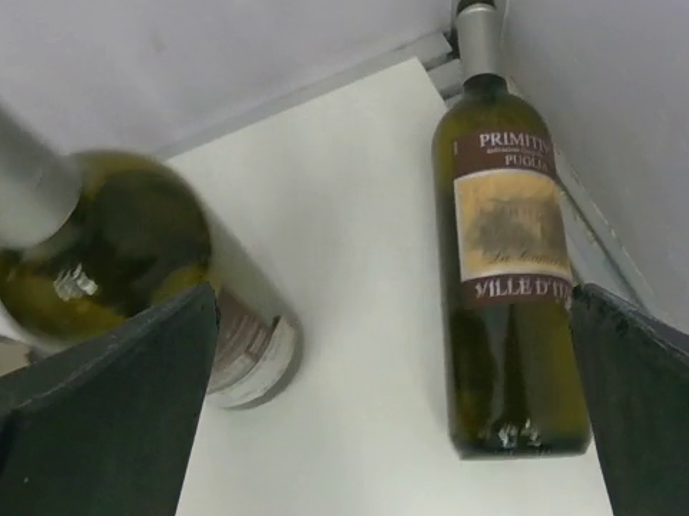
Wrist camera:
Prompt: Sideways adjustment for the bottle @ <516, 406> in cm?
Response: Right: 5.8 cm

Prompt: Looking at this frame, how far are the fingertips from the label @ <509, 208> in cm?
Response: 19.3 cm

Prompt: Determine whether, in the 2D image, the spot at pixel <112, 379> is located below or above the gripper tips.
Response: Below

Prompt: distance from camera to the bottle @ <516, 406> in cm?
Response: 29.5 cm

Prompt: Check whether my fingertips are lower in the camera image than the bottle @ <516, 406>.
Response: No

